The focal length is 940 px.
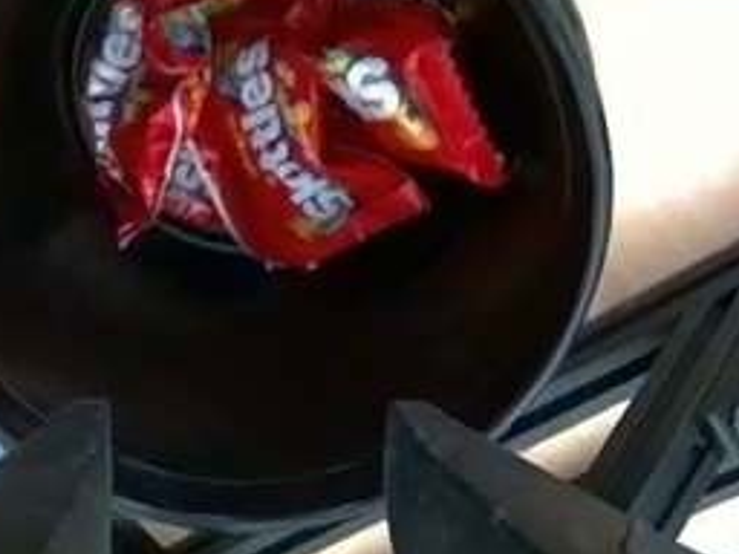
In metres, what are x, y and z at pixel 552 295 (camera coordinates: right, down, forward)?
(0.036, 0.004, 0.204)

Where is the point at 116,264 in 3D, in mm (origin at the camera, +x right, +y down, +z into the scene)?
(-74, -4, 268)

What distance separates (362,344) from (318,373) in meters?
0.014

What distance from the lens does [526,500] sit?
8.4 centimetres

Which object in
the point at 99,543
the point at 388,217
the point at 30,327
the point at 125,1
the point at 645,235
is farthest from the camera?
the point at 645,235

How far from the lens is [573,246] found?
0.196 metres

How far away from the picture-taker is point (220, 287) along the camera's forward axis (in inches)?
11.39

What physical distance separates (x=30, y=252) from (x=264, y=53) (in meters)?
0.079

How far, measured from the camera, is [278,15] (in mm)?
246

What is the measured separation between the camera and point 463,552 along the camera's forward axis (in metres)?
0.089

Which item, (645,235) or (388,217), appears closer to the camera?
(388,217)

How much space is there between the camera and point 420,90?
0.705 ft

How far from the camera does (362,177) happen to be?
25.4 centimetres

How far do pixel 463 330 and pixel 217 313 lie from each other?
0.080 meters

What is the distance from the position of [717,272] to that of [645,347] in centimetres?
3.2

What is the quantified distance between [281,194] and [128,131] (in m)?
0.048

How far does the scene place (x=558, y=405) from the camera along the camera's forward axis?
32.1 centimetres

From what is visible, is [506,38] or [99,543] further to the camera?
[506,38]

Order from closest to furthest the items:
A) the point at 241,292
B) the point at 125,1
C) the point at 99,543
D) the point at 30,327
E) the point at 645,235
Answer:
the point at 99,543 → the point at 30,327 → the point at 125,1 → the point at 241,292 → the point at 645,235

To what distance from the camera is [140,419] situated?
235mm

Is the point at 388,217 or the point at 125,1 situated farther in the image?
the point at 388,217

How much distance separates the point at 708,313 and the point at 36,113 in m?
0.202

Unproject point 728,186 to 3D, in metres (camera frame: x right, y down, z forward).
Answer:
(0.106, -0.027, 0.310)
